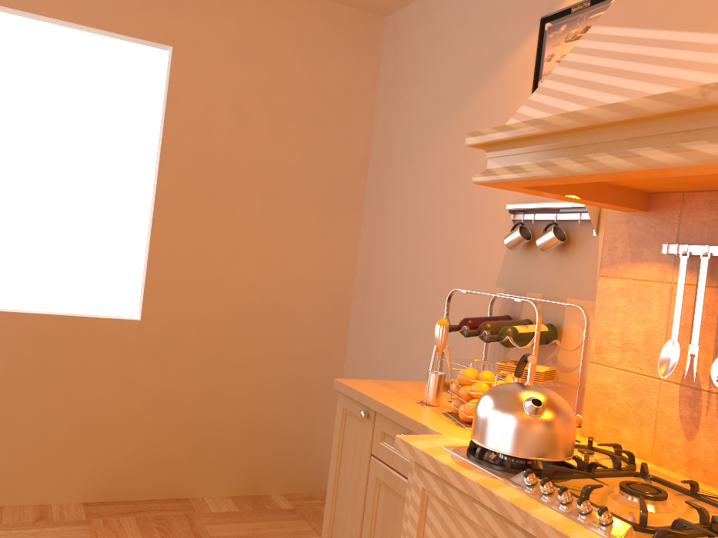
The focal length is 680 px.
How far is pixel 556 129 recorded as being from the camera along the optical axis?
1449mm

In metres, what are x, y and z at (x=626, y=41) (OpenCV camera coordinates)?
(0.59, -0.50, 1.50)

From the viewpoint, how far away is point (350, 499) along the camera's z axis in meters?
2.36

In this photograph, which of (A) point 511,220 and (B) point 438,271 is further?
(B) point 438,271

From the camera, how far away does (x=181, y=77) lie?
336cm

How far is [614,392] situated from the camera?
1.94 m

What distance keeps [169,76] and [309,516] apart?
2310mm

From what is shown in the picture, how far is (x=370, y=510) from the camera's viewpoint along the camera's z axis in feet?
7.25

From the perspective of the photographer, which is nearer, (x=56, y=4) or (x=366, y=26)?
(x=56, y=4)

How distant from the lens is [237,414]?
3598 mm

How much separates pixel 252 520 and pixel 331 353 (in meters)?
0.97

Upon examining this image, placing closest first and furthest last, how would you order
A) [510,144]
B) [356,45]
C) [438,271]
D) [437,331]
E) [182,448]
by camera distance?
[510,144] < [437,331] < [438,271] < [182,448] < [356,45]

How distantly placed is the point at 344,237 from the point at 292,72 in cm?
93

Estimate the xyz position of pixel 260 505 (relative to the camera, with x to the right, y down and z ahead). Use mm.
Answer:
(-509, 1222, 3535)

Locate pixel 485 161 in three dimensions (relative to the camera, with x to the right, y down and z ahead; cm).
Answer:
(53, -45, 285)

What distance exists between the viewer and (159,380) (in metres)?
3.41

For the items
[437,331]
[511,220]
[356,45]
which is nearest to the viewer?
[437,331]

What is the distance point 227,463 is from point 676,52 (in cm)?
299

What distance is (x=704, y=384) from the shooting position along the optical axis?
1697mm

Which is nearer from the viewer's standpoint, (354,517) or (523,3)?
(354,517)

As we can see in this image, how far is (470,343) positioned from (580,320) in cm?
62

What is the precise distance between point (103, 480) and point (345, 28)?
266 centimetres

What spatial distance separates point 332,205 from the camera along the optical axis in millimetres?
3760
